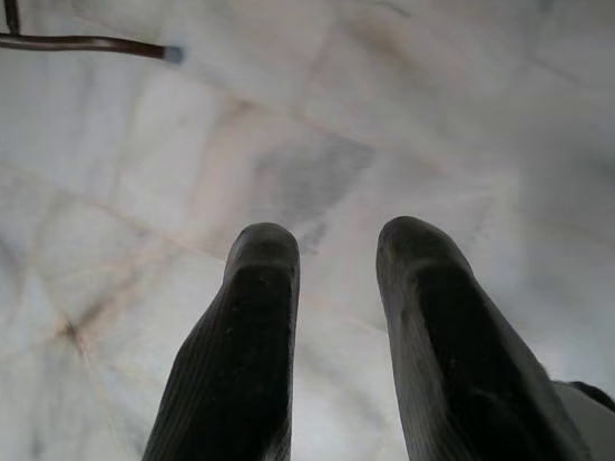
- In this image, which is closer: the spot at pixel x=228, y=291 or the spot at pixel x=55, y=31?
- The spot at pixel x=228, y=291.
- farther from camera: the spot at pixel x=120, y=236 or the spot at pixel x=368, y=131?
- The spot at pixel x=120, y=236.
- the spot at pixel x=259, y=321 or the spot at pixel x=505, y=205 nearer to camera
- The spot at pixel x=259, y=321.
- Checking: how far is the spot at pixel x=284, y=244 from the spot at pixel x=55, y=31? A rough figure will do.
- 921 mm.
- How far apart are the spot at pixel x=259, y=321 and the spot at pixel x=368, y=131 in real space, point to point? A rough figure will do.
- 614 mm.
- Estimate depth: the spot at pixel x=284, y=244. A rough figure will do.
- 86 mm.
